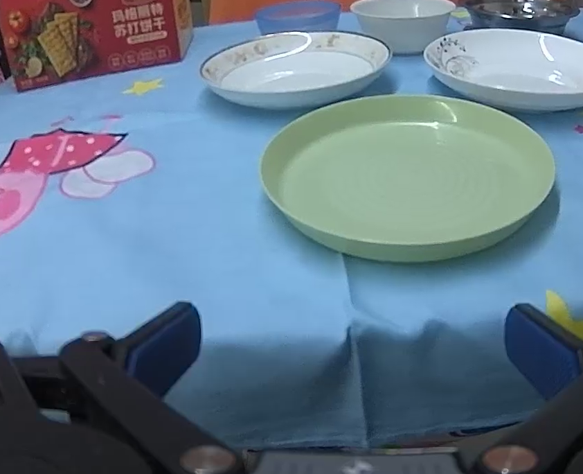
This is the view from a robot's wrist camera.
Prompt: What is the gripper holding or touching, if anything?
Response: Nothing, it is empty

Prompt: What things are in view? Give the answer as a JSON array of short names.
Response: ["green plate", "white dish with patterned rim", "white dish with dark floral pattern", "white bowl", "blue translucent bowl", "steel bowl", "red cracker box", "blue cartoon tablecloth", "gripper"]

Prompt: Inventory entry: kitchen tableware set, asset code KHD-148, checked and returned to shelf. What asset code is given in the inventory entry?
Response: KHD-148

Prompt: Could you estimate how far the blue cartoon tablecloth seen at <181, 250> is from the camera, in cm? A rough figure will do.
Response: approx. 28cm

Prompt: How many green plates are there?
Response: One

